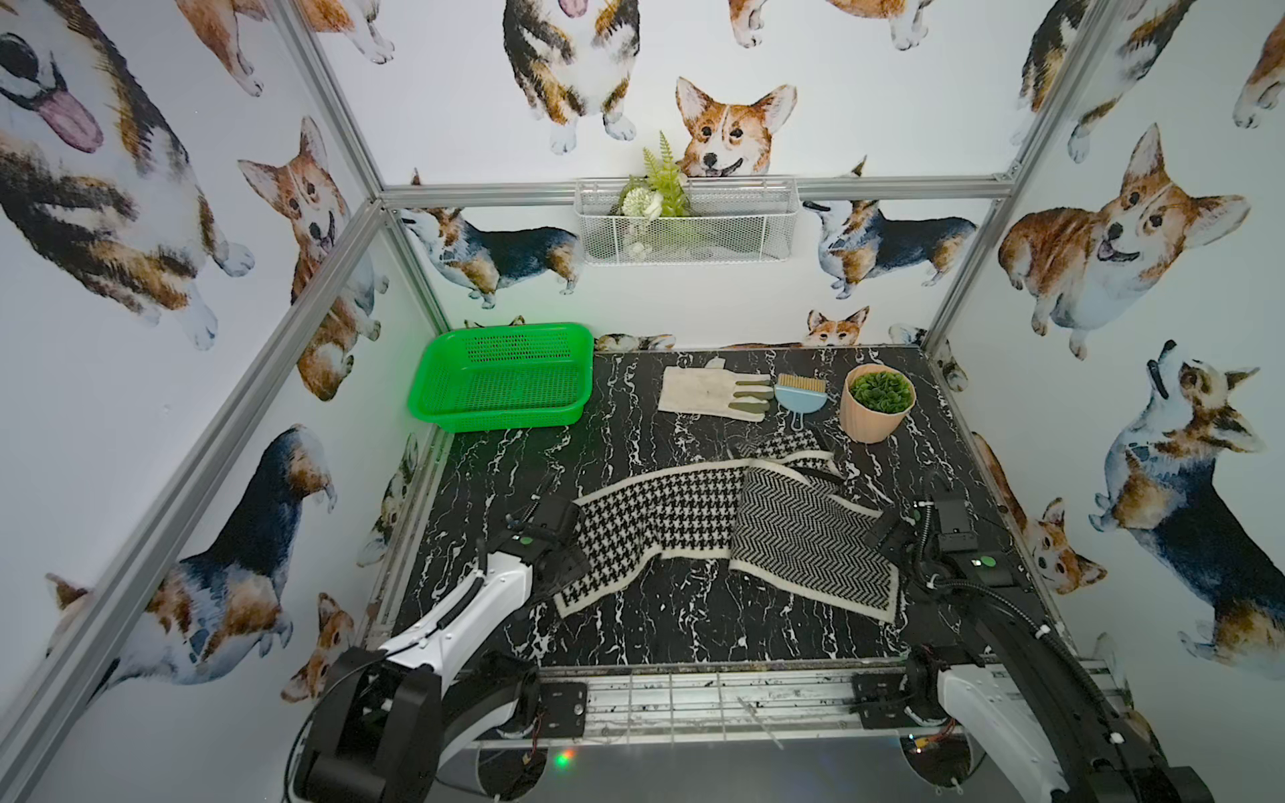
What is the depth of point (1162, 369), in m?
0.700
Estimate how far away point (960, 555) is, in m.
0.602
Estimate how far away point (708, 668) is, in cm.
80.7
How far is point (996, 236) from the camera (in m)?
1.022
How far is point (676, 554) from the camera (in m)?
0.910
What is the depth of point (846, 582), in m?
0.873
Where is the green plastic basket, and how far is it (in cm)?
(464, 378), 118.5 cm
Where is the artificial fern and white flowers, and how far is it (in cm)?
(658, 197), 82.8 cm
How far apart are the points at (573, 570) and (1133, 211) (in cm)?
101.2
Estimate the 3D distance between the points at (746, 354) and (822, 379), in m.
0.191
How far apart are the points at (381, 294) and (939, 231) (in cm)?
113.2
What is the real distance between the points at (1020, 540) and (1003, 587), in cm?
52.0
